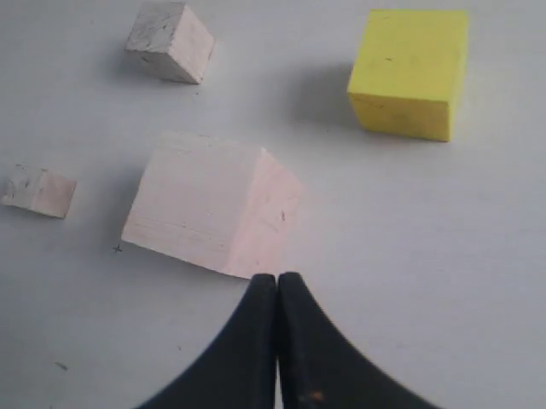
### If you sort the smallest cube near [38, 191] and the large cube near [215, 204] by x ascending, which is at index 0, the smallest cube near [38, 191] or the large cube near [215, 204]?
The smallest cube.

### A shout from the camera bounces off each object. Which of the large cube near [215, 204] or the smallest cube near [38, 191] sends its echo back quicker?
The large cube.

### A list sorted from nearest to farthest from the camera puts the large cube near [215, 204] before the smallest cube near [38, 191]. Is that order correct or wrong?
Correct.

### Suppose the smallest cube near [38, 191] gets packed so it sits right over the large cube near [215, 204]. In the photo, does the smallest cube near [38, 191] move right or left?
Right.

